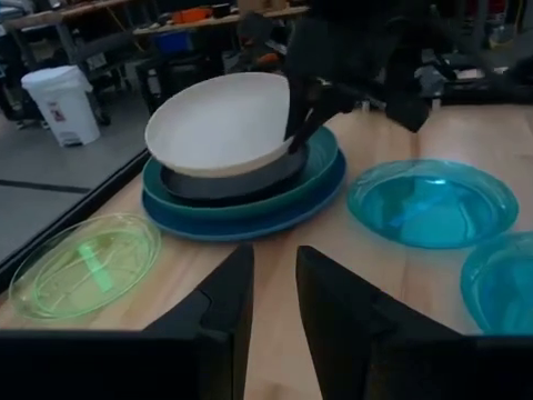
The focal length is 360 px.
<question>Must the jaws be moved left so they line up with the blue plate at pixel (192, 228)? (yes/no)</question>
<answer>Yes.</answer>
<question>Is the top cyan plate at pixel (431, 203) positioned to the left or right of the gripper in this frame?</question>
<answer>The answer is right.</answer>
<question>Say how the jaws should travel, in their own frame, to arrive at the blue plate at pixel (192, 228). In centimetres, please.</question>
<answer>The fingertips will meet the blue plate at pixel (192, 228) after a gripper-frame move of 6.9 cm to the left, 9.9 cm down and 25.2 cm forward.</answer>
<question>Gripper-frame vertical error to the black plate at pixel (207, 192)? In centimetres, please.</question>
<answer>The up/down offset of the black plate at pixel (207, 192) from the tool axis, in the gripper's own frame, is 6.9 cm down.</answer>
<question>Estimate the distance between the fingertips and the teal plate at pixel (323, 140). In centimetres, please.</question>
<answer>The teal plate at pixel (323, 140) is 36.9 cm away.</answer>
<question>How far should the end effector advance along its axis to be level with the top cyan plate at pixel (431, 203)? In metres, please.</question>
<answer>Something like 0.256 m.</answer>
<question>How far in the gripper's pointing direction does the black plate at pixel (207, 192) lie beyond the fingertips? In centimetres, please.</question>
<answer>Roughly 28.1 cm.</answer>
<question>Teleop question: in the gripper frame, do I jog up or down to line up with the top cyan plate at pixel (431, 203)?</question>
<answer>In the gripper's own frame, the vertical direction toward the top cyan plate at pixel (431, 203) is down.</answer>
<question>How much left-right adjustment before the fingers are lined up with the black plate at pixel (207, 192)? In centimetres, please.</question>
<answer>Close to 5.6 cm to the left.</answer>
